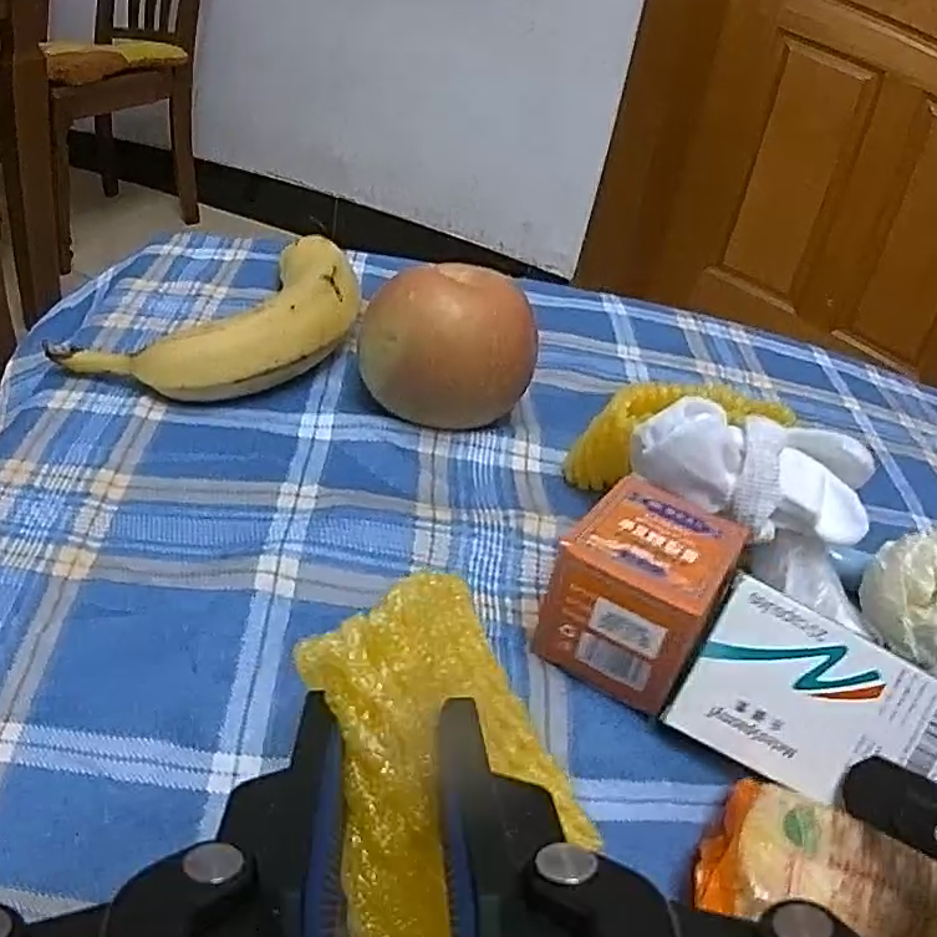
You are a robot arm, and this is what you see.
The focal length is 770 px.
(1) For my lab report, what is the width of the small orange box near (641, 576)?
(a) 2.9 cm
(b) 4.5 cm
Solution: b
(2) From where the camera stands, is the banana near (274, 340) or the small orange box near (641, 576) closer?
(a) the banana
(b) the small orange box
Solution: b
